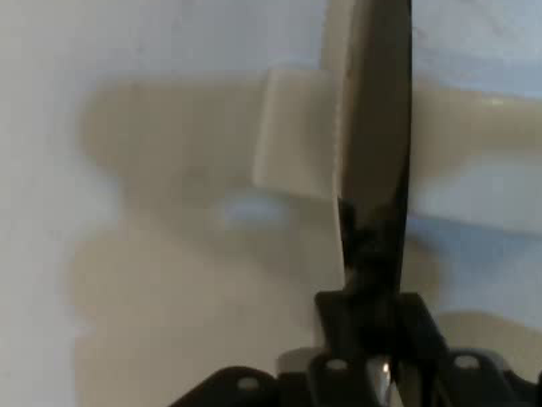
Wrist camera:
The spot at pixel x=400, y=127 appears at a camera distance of 16 cm.
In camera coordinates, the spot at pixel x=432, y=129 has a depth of 19 cm.
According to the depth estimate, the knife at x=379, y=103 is 16 cm from the camera.
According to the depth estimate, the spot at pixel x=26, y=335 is 23 cm from the camera.
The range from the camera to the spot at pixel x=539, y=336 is 21 cm.
